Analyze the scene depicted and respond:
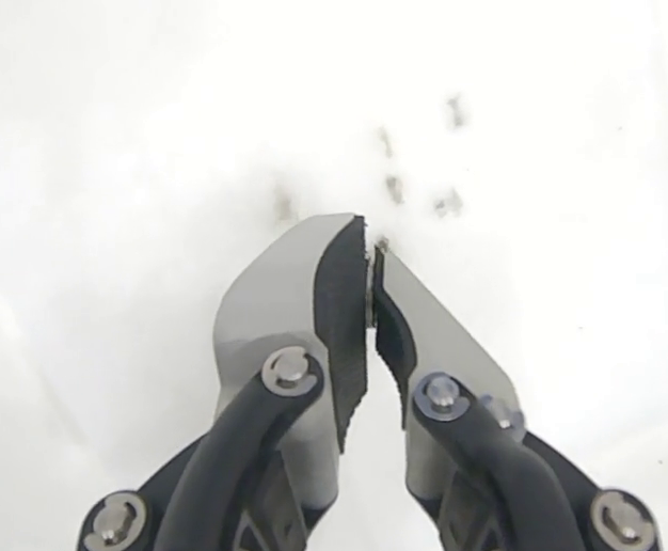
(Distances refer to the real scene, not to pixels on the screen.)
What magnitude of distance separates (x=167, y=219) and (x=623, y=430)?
0.20m

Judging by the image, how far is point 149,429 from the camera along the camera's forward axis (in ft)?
0.47

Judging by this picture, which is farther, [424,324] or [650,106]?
[650,106]

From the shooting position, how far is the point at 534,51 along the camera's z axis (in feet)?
0.47

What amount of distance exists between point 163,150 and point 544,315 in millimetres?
131

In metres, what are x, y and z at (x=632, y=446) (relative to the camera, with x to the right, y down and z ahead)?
(0.129, 0.074, 0.208)

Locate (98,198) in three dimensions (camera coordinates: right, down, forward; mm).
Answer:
(-55, -18, 125)

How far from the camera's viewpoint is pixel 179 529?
7.0cm

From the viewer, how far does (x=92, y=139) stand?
0.397 ft

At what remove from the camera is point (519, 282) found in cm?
16.6

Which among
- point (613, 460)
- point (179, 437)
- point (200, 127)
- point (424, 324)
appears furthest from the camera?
point (613, 460)

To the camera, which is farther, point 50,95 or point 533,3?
point 533,3

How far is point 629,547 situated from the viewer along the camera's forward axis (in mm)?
67

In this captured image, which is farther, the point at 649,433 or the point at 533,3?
the point at 649,433

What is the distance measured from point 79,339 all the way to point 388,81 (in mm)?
104

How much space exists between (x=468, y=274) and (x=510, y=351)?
0.116 feet

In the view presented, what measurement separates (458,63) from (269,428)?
111mm

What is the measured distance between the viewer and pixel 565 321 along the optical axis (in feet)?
0.58

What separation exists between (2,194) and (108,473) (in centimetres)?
7.8

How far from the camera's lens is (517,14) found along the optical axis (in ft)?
0.46

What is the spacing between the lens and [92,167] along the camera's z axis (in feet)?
0.40

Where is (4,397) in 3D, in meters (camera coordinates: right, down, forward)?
(-0.081, 0.030, 0.132)

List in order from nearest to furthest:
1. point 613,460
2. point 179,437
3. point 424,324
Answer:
point 424,324 < point 179,437 < point 613,460
